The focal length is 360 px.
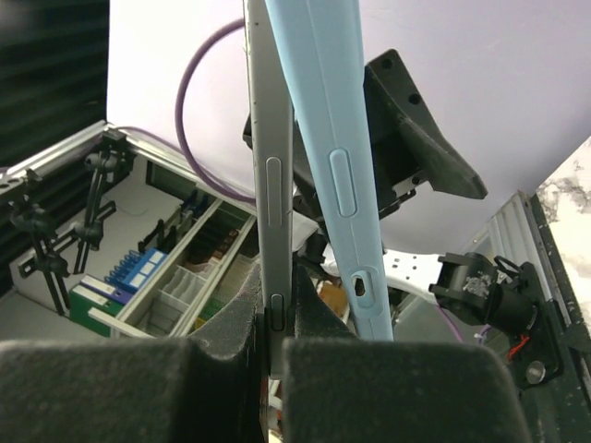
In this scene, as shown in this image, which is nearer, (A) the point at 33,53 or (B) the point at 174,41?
(B) the point at 174,41

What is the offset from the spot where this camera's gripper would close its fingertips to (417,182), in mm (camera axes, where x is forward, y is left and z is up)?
(122, -96, 51)

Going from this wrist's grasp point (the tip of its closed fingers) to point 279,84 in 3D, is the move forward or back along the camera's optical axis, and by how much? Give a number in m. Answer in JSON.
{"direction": "back", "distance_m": 0.071}

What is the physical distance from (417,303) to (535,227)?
0.389 metres

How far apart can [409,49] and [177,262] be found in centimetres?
221.3

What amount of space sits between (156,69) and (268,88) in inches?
31.48

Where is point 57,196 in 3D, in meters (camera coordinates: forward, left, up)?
(2.916, 1.953, 0.223)

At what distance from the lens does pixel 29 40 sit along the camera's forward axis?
7.570 ft

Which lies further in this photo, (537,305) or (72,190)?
(72,190)

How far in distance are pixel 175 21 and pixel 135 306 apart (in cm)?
178.8

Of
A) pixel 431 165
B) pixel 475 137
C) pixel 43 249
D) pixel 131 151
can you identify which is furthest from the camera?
pixel 131 151

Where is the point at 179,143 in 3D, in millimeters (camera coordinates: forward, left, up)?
(838, 274, 186)

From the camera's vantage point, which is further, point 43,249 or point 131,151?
point 131,151

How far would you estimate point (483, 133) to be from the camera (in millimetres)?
667

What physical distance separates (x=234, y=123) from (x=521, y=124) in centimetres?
55.9

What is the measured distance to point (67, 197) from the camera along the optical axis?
299.4 centimetres

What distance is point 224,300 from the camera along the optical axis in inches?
97.26

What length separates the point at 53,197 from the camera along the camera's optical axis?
2887mm

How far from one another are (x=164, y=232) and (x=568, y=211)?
2.645 meters

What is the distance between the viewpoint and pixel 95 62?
2884mm

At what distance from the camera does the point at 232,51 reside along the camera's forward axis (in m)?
0.691

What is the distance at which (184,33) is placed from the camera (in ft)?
2.280

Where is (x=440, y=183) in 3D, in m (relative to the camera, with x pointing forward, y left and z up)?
(0.237, -0.094, 0.026)

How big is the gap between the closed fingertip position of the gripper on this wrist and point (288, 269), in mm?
51

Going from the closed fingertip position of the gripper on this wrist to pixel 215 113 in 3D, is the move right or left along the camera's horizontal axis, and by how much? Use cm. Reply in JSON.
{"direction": "left", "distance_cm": 17.3}

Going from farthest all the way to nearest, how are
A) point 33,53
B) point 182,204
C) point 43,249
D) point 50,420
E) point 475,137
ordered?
point 182,204
point 33,53
point 43,249
point 475,137
point 50,420

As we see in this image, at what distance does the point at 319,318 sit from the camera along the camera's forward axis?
0.088 meters
